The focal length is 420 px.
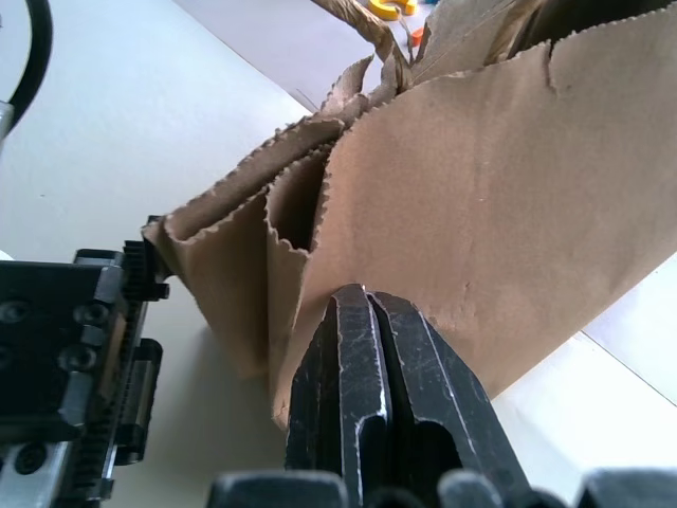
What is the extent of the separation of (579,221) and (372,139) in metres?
0.08

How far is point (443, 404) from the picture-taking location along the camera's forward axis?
6.1 cm

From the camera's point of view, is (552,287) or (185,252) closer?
(185,252)

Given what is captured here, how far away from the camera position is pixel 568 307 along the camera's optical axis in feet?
0.48

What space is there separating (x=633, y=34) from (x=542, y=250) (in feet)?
0.19

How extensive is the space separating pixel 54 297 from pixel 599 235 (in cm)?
15.4

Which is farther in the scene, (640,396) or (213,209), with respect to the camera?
(640,396)

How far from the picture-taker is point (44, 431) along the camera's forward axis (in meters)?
0.08

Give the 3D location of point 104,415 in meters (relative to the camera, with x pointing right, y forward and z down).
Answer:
(-0.054, 0.097, 0.038)

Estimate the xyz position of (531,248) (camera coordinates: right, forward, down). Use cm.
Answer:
(5.9, 12.3, -0.2)

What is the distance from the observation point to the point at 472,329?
0.422ft

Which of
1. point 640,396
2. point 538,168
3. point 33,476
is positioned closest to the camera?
point 33,476

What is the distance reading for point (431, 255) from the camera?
0.11 meters

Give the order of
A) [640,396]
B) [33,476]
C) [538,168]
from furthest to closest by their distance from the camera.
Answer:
[640,396] → [538,168] → [33,476]

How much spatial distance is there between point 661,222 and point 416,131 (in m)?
0.10

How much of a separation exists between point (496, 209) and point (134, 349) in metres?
0.11

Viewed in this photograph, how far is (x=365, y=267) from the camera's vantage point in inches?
3.97

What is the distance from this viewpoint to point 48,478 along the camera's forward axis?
8.1cm

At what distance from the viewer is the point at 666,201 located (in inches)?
5.10

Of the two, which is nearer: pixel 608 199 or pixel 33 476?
pixel 33 476

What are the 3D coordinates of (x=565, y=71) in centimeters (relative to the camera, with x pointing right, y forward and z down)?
(5.6, 10.0, -4.4)

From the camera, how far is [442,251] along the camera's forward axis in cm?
11.2

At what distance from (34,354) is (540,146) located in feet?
0.42
